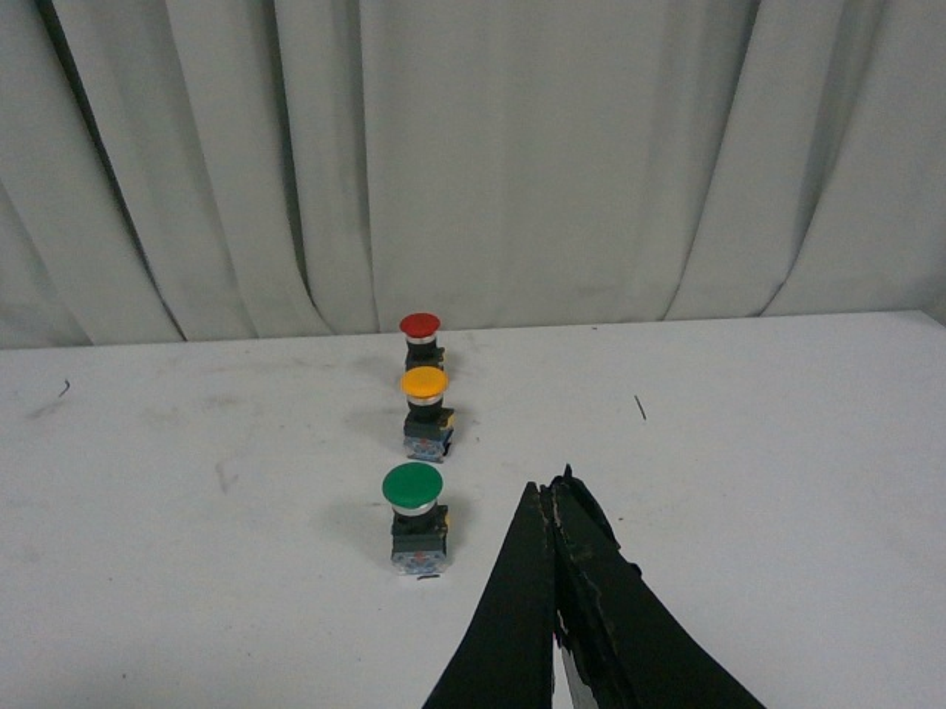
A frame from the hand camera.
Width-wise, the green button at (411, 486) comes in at 3.7 cm.
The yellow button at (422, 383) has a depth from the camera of 46.6 cm.
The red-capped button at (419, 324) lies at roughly 54.7 cm from the camera.
